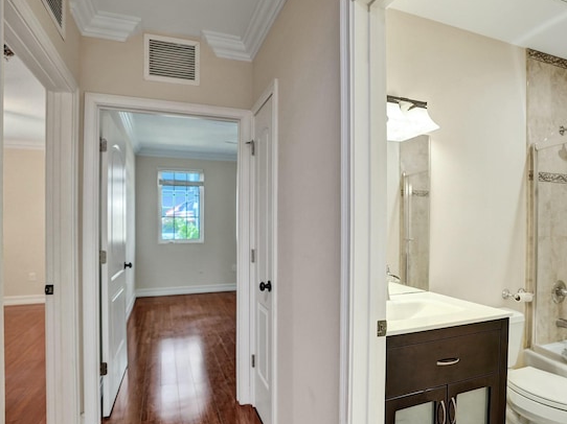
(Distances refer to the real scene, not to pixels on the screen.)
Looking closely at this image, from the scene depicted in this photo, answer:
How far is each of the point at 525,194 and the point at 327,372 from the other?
81.4 inches

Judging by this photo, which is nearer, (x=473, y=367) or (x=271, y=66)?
(x=473, y=367)

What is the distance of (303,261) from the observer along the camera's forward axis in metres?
1.60

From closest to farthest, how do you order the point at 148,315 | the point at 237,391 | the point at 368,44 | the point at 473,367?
the point at 368,44 → the point at 473,367 → the point at 237,391 → the point at 148,315

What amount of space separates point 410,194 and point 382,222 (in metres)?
1.06

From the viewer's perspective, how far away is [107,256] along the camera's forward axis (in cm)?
239

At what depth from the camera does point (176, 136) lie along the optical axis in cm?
528

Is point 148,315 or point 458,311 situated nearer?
point 458,311

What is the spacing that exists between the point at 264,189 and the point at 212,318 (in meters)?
3.23

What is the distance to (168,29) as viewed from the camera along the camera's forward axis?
242 cm

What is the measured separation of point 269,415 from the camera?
210cm

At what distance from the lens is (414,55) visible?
7.12ft

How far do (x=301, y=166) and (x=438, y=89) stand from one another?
4.02ft

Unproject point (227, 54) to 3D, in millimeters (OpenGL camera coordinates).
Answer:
(-392, 1115, -2550)

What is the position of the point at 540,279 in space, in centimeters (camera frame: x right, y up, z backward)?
(186, -49, -240)

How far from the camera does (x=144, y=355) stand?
3.46m

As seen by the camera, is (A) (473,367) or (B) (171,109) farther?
(B) (171,109)

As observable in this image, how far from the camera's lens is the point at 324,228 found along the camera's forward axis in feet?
4.55

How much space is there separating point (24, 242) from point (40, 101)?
2833 millimetres

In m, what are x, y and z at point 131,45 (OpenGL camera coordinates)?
(-0.99, 1.09, -2.38)

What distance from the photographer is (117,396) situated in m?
2.63

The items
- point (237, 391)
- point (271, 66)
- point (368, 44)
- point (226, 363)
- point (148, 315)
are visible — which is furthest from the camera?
point (148, 315)

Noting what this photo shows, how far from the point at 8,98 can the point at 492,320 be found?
475 cm
